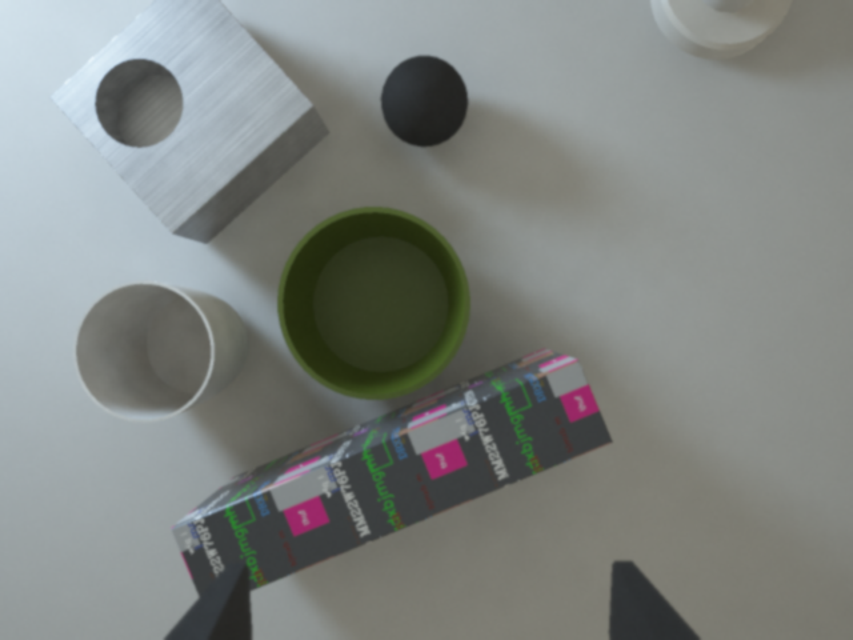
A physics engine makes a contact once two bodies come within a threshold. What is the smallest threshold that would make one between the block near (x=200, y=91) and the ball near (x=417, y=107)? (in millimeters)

About 39 millimeters

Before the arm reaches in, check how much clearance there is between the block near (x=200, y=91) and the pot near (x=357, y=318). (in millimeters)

About 54 millimeters

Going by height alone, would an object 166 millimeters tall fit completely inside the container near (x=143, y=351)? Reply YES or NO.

NO

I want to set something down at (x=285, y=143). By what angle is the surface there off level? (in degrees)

About 90 degrees

